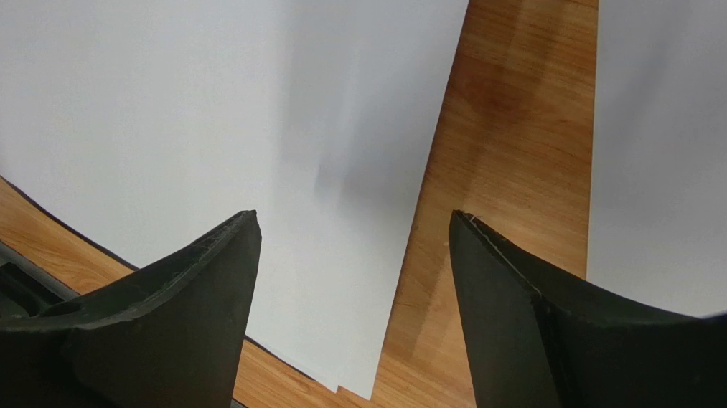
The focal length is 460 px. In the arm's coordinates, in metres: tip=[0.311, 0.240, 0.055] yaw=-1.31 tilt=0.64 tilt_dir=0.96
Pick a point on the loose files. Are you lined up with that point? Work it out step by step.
Loose files: pixel (699, 106)
Where the gripper would land if it went straight down: (400, 171)
Error right in the picture ≈ 0.092 m
Error up in the picture ≈ 0.037 m
Picture right, in the arm's axes = (cos(yaw), sin(yaw)) = (cos(-1.31), sin(-1.31)) = (0.258, -0.966)
Picture up, in the arm's axes = (-sin(yaw), cos(yaw)) = (0.966, 0.258)
Move = error right · picture right + error up · picture up = 0.092 · (0.258, -0.966) + 0.037 · (0.966, 0.258) = (0.059, -0.079) m
Target = tip + move = (0.311, 0.240) + (0.059, -0.079) = (0.370, 0.161) m
Distance to move = √(0.059² + (-0.079)²) = 0.099 m
Lined up (within 0.02 m)? 0.099 ≥ 0.02, so no
